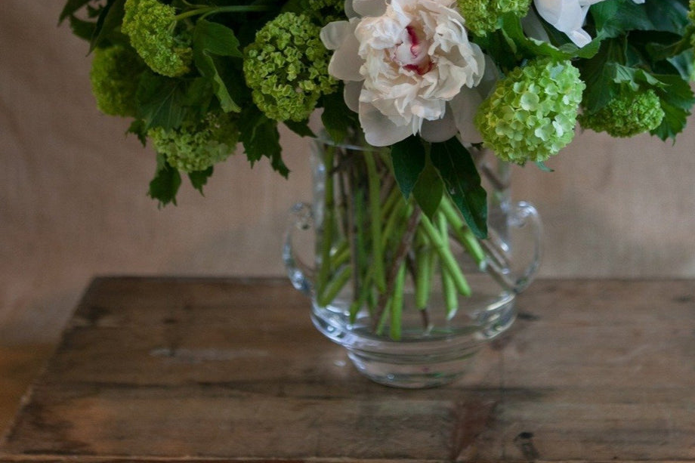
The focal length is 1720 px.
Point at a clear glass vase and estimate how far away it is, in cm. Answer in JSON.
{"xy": [406, 266], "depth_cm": 119.9}
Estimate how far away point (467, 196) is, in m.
1.036
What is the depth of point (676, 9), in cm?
107.5
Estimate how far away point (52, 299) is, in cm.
158.6
